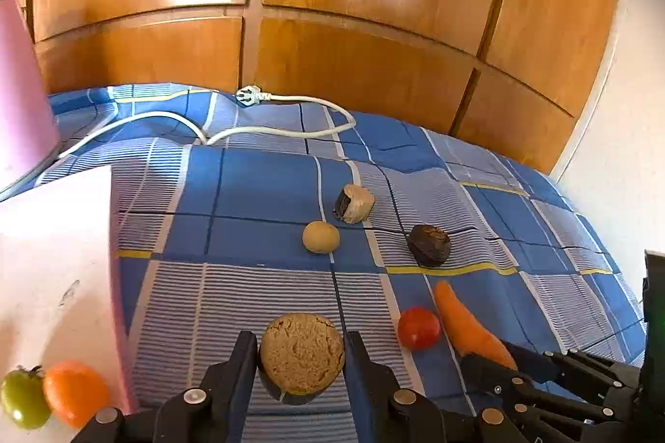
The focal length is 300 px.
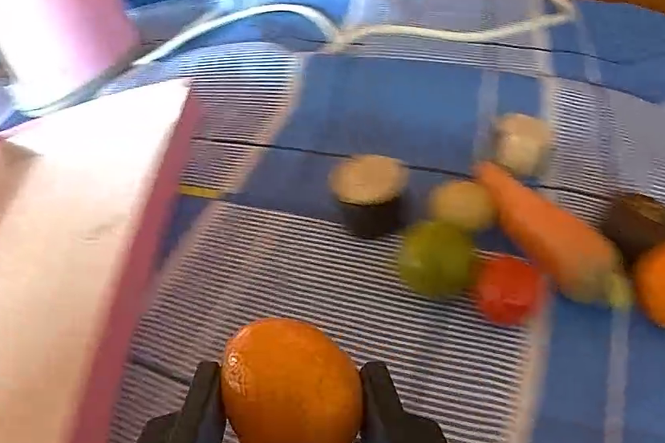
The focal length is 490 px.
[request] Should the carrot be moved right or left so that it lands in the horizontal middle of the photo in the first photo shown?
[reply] left
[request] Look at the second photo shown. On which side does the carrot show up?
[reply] right
